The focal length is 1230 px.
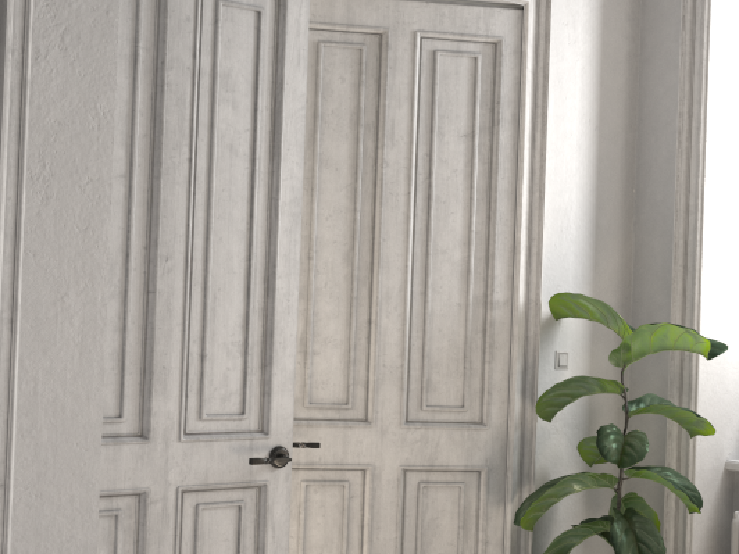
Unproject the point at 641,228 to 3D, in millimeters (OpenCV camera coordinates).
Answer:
(1195, -215, 5584)

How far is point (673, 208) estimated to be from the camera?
5.46 meters

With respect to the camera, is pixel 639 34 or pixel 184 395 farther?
pixel 639 34

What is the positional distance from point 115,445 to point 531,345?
1912 millimetres

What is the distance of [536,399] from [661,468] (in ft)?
1.83

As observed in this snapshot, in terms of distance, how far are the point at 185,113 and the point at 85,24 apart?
466mm

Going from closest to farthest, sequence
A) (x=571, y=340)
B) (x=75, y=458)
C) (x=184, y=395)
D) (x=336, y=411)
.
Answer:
(x=75, y=458)
(x=184, y=395)
(x=336, y=411)
(x=571, y=340)

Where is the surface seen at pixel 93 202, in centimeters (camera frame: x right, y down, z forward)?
(-90, -25, 397)

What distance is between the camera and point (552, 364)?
531 centimetres

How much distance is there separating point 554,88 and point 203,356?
201cm

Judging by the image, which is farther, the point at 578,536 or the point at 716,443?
the point at 716,443

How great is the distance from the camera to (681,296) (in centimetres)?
538

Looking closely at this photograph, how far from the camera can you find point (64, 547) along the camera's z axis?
3.92m

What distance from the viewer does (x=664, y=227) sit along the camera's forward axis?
18.0 feet

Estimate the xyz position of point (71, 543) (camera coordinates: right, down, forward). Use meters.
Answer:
(-0.97, 0.87, 3.94)

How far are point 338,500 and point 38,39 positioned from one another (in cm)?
222

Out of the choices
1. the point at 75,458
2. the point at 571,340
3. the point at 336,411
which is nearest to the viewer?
the point at 75,458

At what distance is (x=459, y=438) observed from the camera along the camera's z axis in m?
5.11

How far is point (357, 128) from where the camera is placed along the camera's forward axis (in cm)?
503

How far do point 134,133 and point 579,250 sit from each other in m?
2.17

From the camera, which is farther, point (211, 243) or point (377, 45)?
point (377, 45)

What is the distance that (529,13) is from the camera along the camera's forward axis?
5.19m

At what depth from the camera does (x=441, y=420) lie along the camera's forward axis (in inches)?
201
